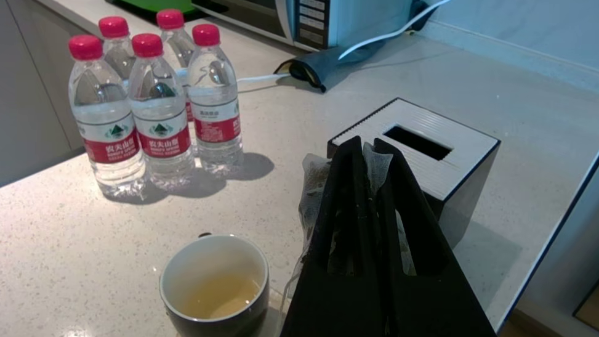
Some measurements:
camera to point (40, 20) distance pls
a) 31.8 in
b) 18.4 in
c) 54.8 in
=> c
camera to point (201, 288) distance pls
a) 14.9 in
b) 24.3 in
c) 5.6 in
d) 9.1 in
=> a
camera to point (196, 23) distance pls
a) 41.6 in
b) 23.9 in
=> a
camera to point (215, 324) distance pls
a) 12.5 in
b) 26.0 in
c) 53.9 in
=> a
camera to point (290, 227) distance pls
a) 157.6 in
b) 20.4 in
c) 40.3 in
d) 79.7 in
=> b
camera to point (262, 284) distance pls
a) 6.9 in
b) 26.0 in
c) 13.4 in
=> c
